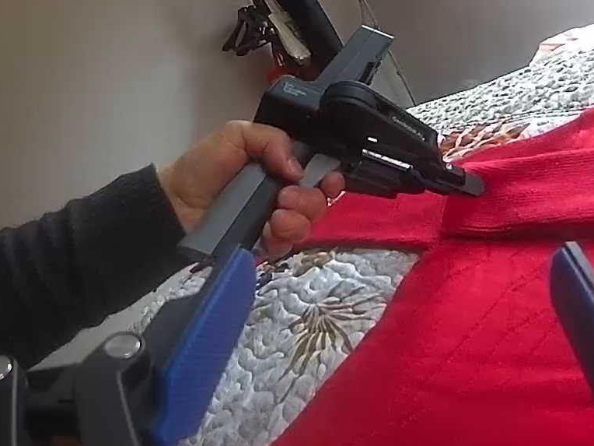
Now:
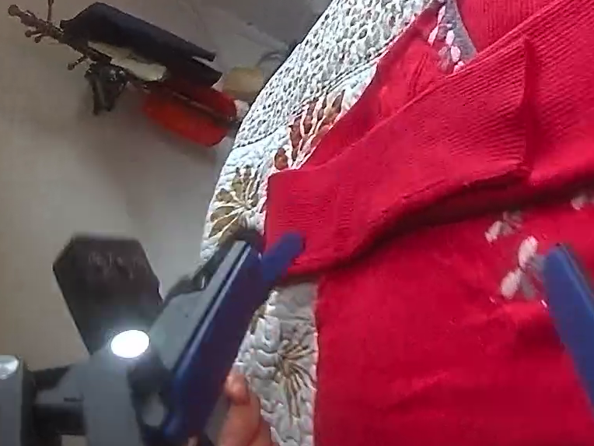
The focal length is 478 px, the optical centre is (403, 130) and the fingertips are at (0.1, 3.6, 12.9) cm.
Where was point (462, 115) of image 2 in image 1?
out of view
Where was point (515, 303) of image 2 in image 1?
out of view
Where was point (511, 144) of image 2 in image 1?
out of view
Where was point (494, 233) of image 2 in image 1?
out of view
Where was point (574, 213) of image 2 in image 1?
out of view
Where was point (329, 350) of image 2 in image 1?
[391, 322]
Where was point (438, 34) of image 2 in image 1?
out of view
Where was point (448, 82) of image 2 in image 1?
out of view
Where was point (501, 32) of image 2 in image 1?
out of view
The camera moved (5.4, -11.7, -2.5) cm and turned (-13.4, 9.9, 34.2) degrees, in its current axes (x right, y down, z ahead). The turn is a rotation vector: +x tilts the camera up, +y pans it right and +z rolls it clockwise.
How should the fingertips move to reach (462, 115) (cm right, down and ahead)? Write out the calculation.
Same point in image 1: out of view, so can't triangulate
Estimated depth ≈ 29.3 cm
Right of the camera = (x - centre x) * depth / focal length = (462 - 403) * 29.3 / 478 = 3.6 cm
Down from the camera = (y - centre y) * depth / focal length = (115 - 130) * 29.3 / 478 = -0.9 cm
Offset = (right, down, depth) - fingertips = (3.6, -0.9, 29.3) - (0.1, 3.6, 12.9) = (3.5, -4.5, 16.4) cm
If I closed now, would that point be between the fingertips? no
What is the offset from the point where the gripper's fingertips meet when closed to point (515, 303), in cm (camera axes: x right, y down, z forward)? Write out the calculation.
Same point in image 1: out of view, so can't triangulate
Estimated depth ≈ 20.7 cm
Right of the camera ≈ 5.2 cm
Down from the camera ≈ 8.0 cm
Offset = (right, down, depth) - fingertips = (5.2, 8.0, 20.7) - (0.1, 3.6, 12.9) = (5.1, 4.4, 7.8) cm
If I closed now, would that point be between the fingertips? no
